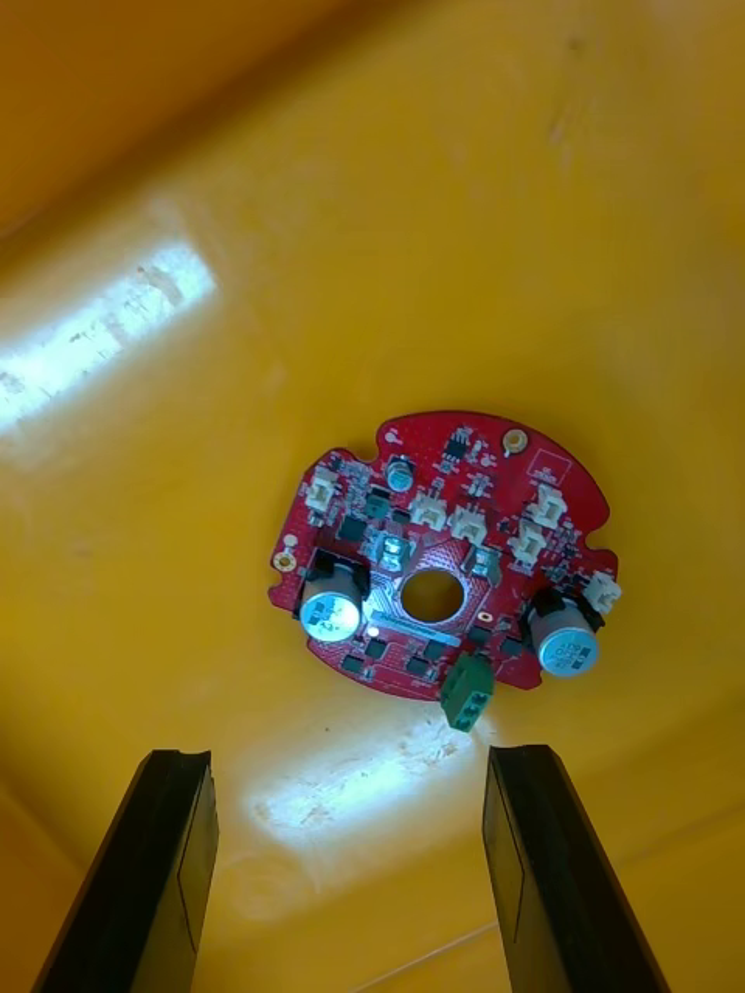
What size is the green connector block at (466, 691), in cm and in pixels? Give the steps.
Physical size: about 2.1 cm
Opposite edges: (448, 723), (484, 660)
Size in the image = sqrt((484 - 448)^2 + (723 - 660)^2) = 73 px
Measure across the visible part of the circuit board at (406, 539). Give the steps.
Physical size: about 7.2 cm
Opposite edges: (295, 495), (537, 592)
Size in the image = sqrt((537 - 295)^2 + (592 - 495)^2) = 261 px
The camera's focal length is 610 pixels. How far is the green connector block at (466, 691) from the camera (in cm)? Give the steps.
Depth = focal length * physical size / size in the image = 610 * 2.1 / 73 = 17.5 cm
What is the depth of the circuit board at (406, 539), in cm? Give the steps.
Depth = focal length * physical size / size in the image = 610 * 7.2 / 261 = 16.8 cm
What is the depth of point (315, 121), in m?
0.146
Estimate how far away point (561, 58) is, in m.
0.144
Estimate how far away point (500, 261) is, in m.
0.156
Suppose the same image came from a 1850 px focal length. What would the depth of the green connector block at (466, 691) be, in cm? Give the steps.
Depth = focal length * physical size / size in the image = 1850 * 2.1 / 73 = 53.2 cm
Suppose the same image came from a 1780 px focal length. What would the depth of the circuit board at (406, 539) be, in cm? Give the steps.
Depth = focal length * physical size / size in the image = 1780 * 7.2 / 261 = 49.1 cm
